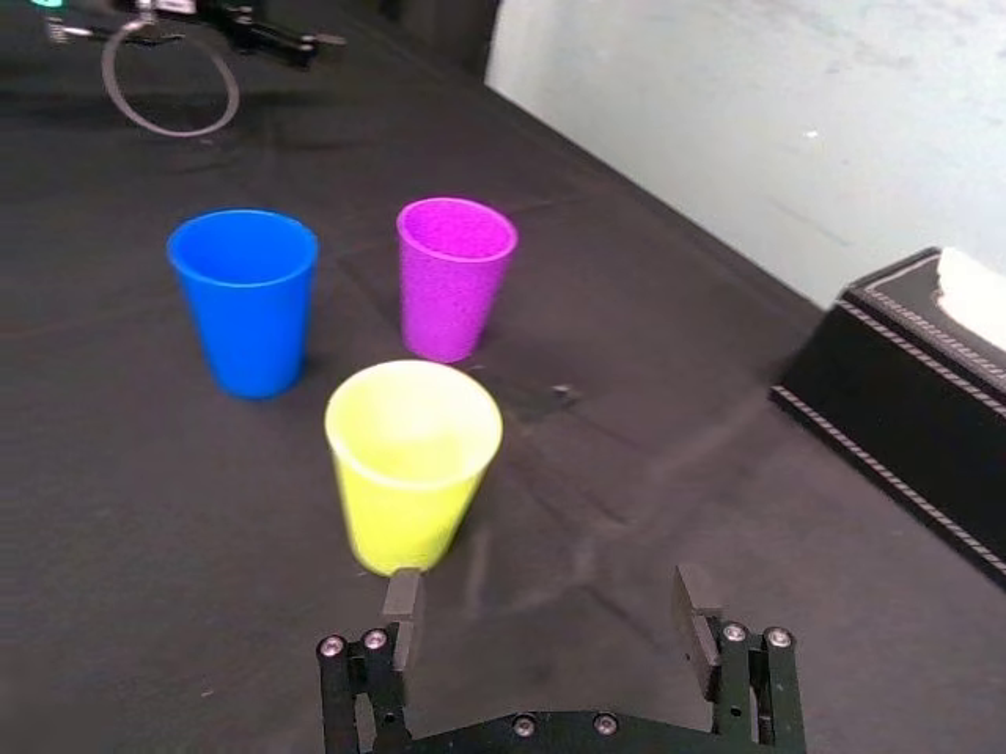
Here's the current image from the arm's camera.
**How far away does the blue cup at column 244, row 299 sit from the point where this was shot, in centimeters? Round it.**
27 centimeters

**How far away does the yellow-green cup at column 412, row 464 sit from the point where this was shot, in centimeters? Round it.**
28 centimeters

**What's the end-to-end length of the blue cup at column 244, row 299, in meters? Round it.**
0.09 meters

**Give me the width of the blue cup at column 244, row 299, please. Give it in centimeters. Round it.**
5 centimeters

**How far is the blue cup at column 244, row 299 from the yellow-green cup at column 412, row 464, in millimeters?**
104 millimeters

